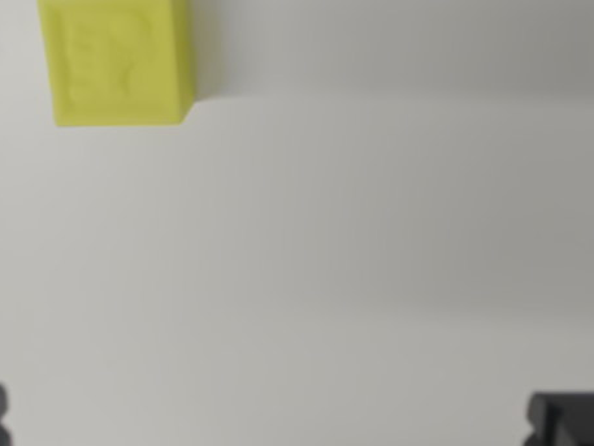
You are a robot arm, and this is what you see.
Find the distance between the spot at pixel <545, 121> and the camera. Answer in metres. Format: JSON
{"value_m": 0.331}
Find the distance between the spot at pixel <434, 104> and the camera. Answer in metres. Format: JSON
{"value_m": 0.327}
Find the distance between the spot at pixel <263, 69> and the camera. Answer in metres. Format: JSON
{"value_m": 0.319}
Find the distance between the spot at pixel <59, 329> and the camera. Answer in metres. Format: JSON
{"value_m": 0.360}
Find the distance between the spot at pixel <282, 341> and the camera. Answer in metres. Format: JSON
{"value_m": 0.366}
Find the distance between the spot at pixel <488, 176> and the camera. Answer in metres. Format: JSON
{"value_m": 0.339}
